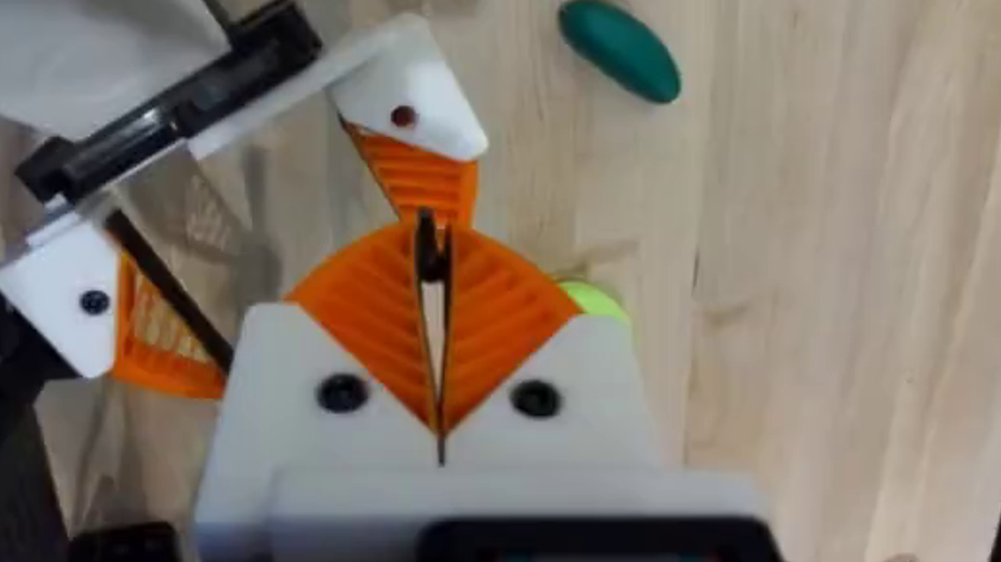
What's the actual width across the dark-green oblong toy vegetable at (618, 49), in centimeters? Approx. 4 cm
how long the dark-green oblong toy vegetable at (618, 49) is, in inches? Approx. 4 in
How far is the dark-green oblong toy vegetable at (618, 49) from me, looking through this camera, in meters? Approx. 0.41 m
